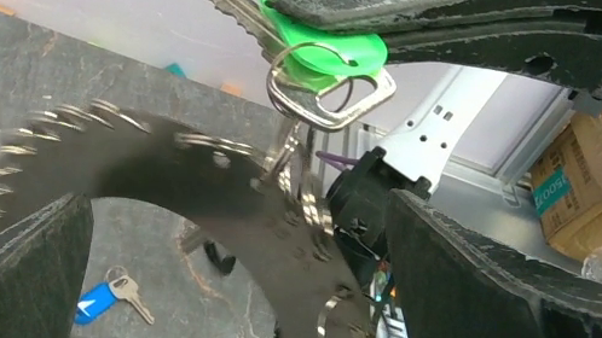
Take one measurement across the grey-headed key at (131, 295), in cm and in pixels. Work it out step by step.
Real size ≈ 4.7 cm
Edges: (115, 279), (152, 316)
Apparent size = sqrt((152 - 115)^2 + (316 - 279)^2) = 52 px
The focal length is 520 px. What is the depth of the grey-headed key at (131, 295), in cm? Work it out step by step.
Depth = focal length * real size / apparent size = 520 * 4.7 / 52 = 47.0 cm
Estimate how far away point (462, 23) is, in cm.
12.7
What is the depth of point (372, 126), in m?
0.791
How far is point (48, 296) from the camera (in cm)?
11.5
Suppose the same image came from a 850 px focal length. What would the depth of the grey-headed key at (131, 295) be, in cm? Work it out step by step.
Depth = focal length * real size / apparent size = 850 * 4.7 / 52 = 76.8 cm
